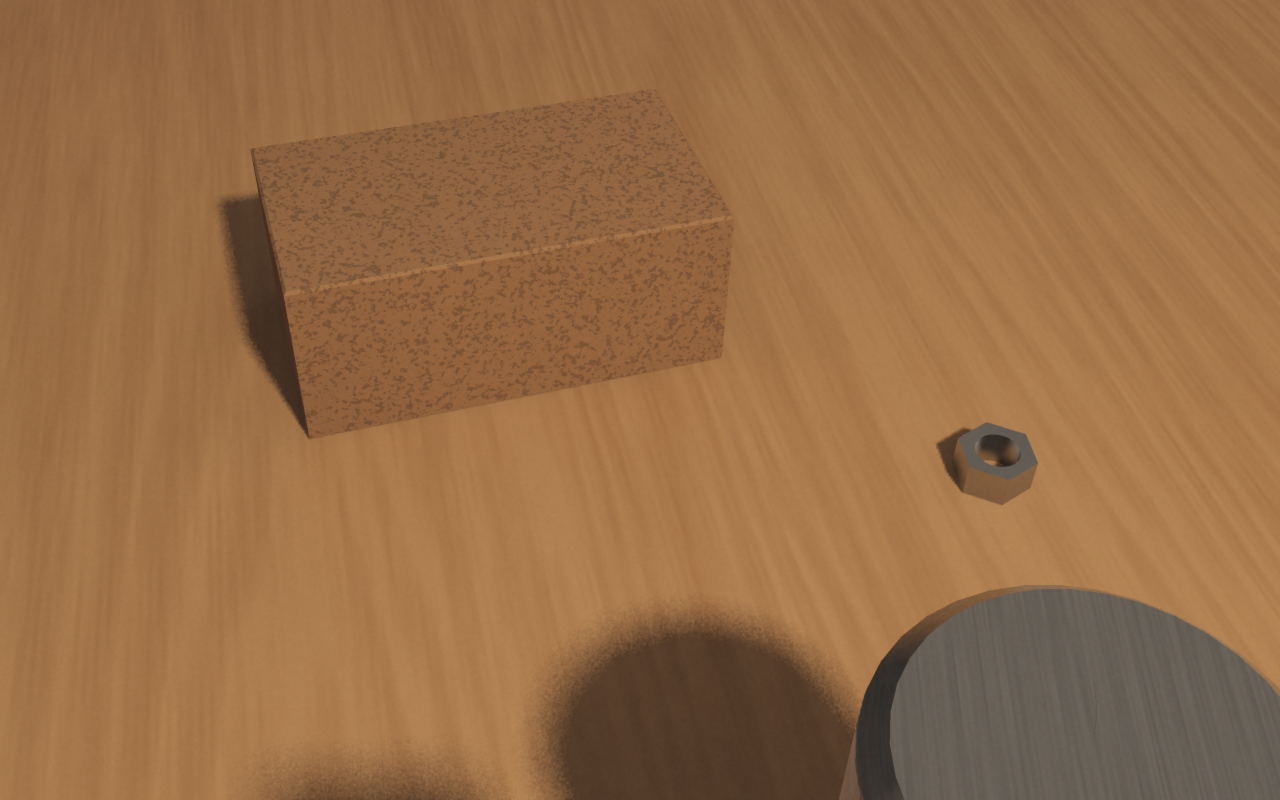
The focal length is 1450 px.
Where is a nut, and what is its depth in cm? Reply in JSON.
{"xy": [999, 451], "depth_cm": 40.3}
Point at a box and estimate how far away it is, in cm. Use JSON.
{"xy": [492, 257], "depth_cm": 38.1}
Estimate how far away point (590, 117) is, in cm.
43.1
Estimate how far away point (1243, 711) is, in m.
0.201
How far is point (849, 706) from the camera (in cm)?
34.5
